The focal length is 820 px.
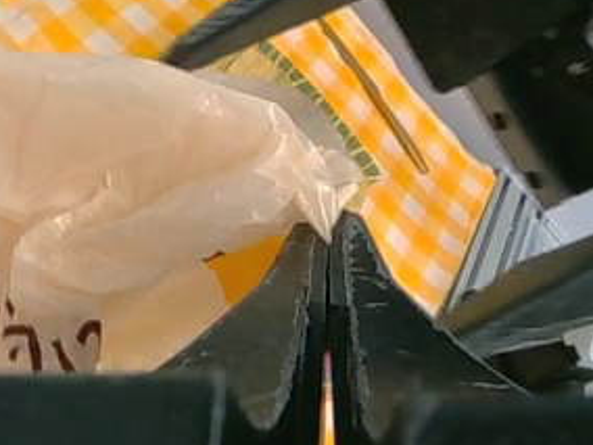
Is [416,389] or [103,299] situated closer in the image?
[416,389]

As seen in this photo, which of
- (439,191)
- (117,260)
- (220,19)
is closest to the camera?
(117,260)

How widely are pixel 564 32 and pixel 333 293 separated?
5.56 inches

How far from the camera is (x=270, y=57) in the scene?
74.0 centimetres

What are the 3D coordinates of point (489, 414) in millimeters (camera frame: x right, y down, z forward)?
(8, 8, 33)

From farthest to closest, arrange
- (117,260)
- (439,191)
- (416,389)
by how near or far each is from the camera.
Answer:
(439,191), (117,260), (416,389)

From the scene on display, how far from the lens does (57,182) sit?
0.573ft

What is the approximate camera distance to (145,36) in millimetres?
675

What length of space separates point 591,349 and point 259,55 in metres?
0.374

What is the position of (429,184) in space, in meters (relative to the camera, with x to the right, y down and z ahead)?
(0.140, -0.040, 0.862)

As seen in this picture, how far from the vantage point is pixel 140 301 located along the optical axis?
0.172 m

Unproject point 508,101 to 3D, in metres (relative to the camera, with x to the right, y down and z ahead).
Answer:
(0.061, -0.035, 0.229)

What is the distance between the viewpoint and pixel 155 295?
6.73 inches

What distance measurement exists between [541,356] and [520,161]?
1.596 feet

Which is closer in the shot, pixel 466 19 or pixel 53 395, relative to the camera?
pixel 53 395

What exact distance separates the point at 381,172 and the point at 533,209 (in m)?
0.269

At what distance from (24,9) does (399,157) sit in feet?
1.324

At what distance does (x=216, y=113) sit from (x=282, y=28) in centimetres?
5.7

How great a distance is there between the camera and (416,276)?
2.576ft

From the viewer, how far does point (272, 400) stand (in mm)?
71

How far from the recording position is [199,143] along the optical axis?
16.5 cm

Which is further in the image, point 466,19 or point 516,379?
point 516,379

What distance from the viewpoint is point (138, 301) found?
0.172 metres
